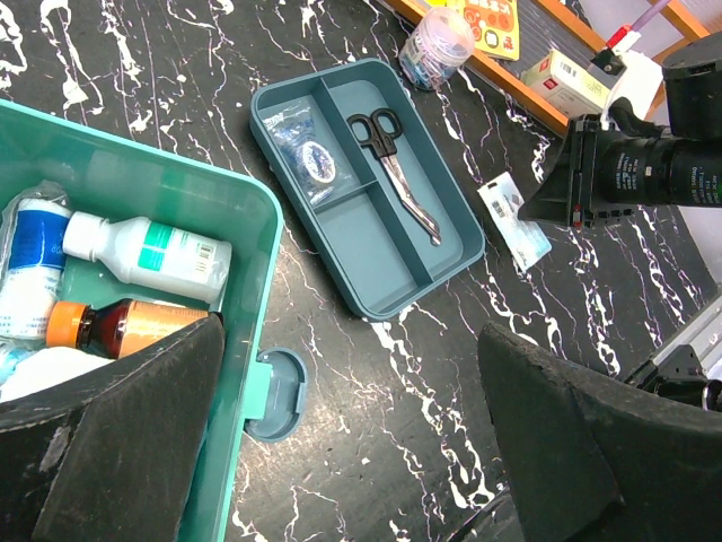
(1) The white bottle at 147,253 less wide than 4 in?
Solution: Yes.
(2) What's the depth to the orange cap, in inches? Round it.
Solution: 10 in from the camera.
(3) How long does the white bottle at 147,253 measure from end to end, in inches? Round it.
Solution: Around 4 in, longest side.
